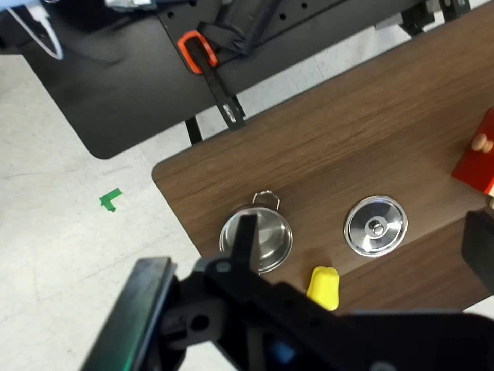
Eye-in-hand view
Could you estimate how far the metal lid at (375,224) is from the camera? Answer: The depth is 591 millimeters.
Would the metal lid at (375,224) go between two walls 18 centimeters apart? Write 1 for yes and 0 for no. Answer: 1
